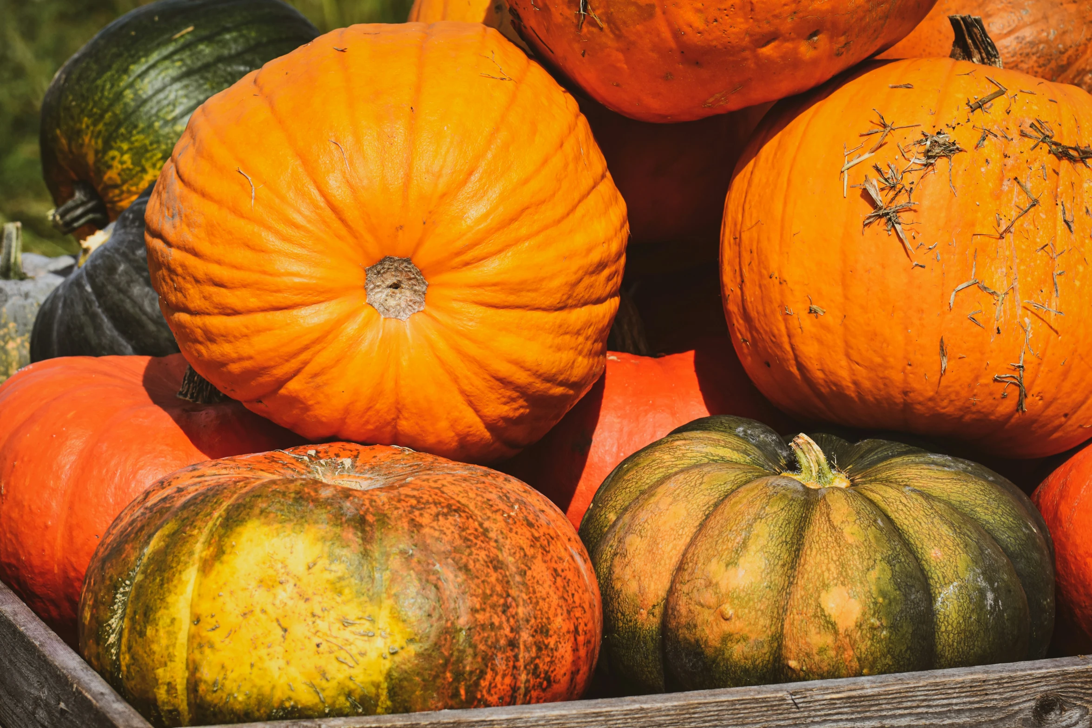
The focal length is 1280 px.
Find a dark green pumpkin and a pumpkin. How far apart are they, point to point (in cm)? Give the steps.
Dark green pumpkin: at (809, 561), depth ≈ 70.8 cm
Pumpkin: at (394, 241), depth ≈ 77.6 cm
Offset across the image ≈ 30.0 cm
Depth offset = 77.6 − 70.8 = 6.8 cm
Total distance = √(offset across the image² + depth offset²) = √(30.0² + 6.8²) = 30.8 cm
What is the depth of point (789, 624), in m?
0.70
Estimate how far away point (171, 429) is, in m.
0.88
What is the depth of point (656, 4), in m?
0.78
